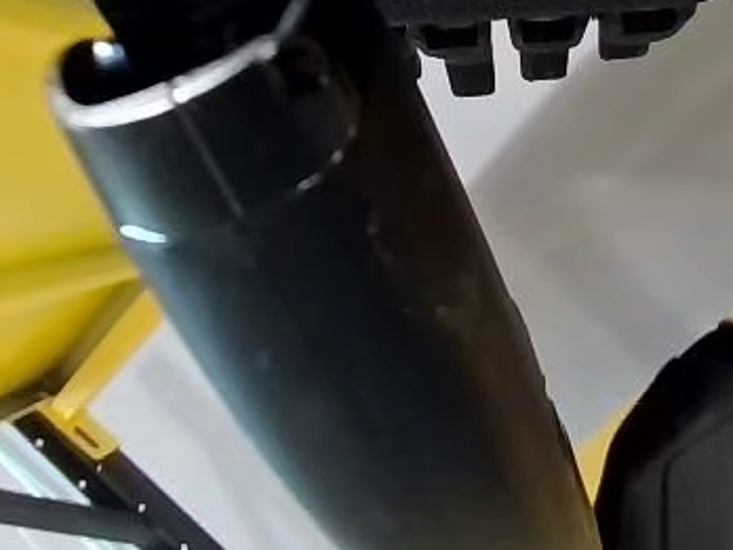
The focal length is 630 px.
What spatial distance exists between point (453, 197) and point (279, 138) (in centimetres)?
2.4

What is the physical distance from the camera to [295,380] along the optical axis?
3.02 inches

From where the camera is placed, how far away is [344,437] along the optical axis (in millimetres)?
81

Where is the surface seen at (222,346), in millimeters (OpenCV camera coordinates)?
(-16, 8, 77)

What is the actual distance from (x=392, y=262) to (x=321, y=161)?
1.4 centimetres

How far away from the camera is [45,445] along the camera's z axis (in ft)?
2.35

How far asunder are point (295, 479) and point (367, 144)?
47 millimetres

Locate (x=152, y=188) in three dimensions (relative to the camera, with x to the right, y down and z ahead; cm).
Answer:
(-2.0, -0.8, 6.6)

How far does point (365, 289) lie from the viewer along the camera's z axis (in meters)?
0.07

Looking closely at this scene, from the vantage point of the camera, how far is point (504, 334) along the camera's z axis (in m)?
0.08

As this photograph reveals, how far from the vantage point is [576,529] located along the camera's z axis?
10.2cm

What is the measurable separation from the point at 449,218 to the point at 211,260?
0.03 meters

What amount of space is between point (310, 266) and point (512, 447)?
0.136ft

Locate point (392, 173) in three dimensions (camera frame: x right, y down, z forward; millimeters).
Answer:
(3, -11, 69)

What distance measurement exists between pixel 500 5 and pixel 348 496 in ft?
0.21

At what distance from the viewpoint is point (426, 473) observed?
84mm

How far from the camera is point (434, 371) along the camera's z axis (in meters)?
0.08

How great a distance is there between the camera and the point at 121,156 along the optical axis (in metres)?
0.07
